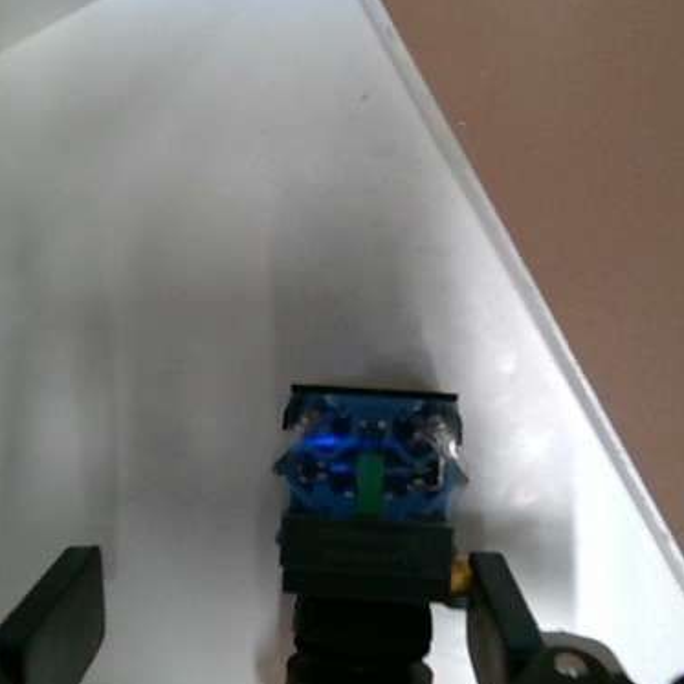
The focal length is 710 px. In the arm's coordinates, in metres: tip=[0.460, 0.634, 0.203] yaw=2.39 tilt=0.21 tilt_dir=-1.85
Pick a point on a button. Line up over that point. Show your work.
Button: pixel (367, 547)
Going straight down, the gripper lands at: (291, 576)
Gap right in the picture: about 0.019 m
Gap up in the picture: about 0.015 m
Picture right, in the arm's axes = (cos(yaw), sin(yaw)) = (cos(2.39), sin(2.39)) = (-0.731, 0.683)
Picture up, in the arm's axes = (-sin(yaw), cos(yaw)) = (-0.683, -0.731)
Move = gap right * picture right + gap up * picture up = 0.019 * (-0.731, 0.683) + 0.015 * (-0.683, -0.731) = (-0.024, 0.002) m
Goal = tip + move = (0.460, 0.634) + (-0.024, 0.002) = (0.436, 0.636) m
Length of the move = sqrt((-0.024)^2 + 0.002^2) = 0.024 m
Lined up before moving (within 0.02 m)? 0.024 >= 0.02, so no
